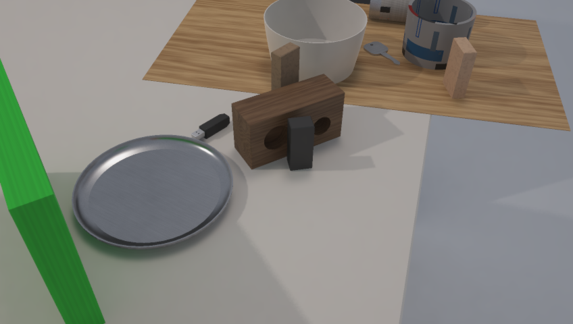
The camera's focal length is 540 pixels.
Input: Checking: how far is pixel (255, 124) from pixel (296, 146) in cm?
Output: 4.7 cm.
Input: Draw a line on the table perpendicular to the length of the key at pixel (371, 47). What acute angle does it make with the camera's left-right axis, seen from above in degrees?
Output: 33°.
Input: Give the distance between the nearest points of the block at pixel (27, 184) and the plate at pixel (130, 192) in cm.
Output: 0.9 cm.
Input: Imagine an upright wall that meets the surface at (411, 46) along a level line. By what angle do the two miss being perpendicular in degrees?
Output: 88°.
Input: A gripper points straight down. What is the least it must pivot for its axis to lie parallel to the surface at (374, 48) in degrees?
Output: 89°.
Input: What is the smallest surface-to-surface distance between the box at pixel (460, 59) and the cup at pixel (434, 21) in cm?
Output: 2.6 cm.
